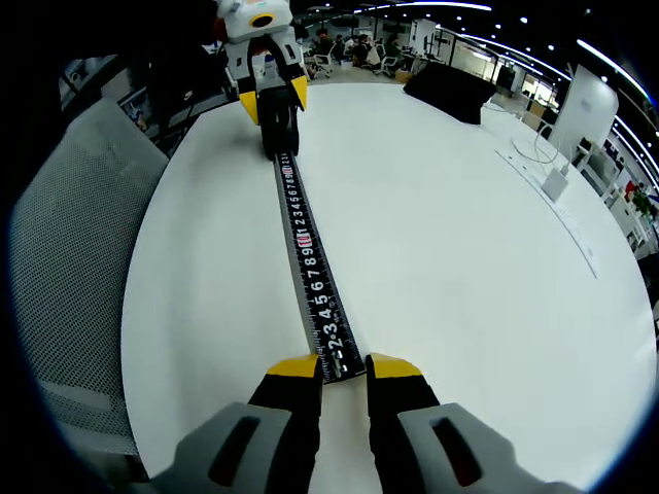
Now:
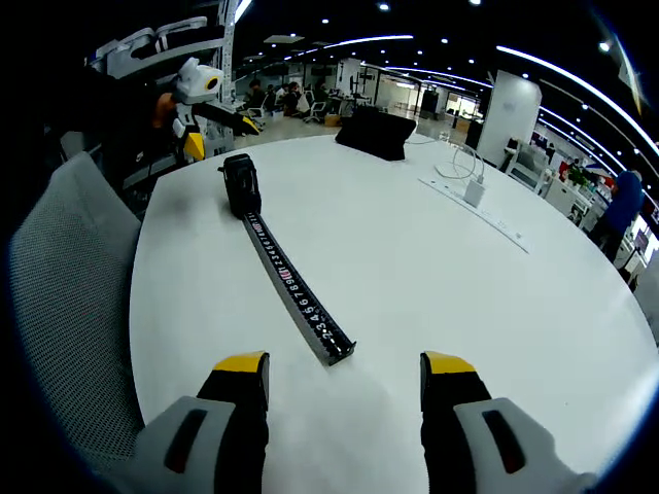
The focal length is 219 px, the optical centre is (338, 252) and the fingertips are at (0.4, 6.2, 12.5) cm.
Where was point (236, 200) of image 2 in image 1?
[269, 137]
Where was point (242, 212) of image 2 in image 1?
[274, 151]
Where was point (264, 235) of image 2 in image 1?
[293, 182]
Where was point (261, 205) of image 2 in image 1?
[298, 146]
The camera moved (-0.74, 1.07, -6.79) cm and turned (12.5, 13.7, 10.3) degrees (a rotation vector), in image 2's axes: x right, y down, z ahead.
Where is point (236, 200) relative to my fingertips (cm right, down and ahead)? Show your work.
In image 1: (269, 137)
Lens distortion: large, but it mostly cancels out here
Without the rotation = (269, 137) rotated by (-12.5, -13.7, -10.3) degrees = (198, 202)
Parallax in x = 198 - 236 = -38 px
Pixels from centre = 198 - 338 = -140 px
Depth = (focal length * move right - pixels from centre * move ahead) / parallax = (219 * (-0.74) - (-140) * (-6.79)) / (-38) = (-162.06 - 950.6) / (-38) = -1112.66 / (-38) = 29.3 cm
Right of the camera ~ -15.2 cm
Down from the camera ~ -7.8 cm
Offset = (right, down, depth) - fingertips = (-15.2, -7.8, 29.3) - (0.4, 6.2, 12.5) = (-15.6, -14.0, 16.8) cm
Between the fingers? no
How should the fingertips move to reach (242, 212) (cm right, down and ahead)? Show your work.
In image 1: (274, 151)
Lens distortion: large, but it mostly cancels out here
Without the rotation = (274, 151) rotated by (-12.5, -13.7, -10.3) degrees = (205, 215)
Parallax in x = 205 - 242 = -37 px
Pixels from centre = 205 - 338 = -133 px
Depth = (focal length * move right - pixels from centre * move ahead) / parallax = (219 * (-0.74) - (-133) * (-6.79)) / (-37) = (-162.06 - 903.07) / (-37) = -1065.13 / (-37) = 28.8 cm
Right of the camera ~ -13.7 cm
Down from the camera ~ -5.7 cm
Offset = (right, down, depth) - fingertips = (-13.7, -5.7, 28.8) - (0.4, 6.2, 12.5) = (-14.1, -11.9, 16.3) cm
Between the fingers? no
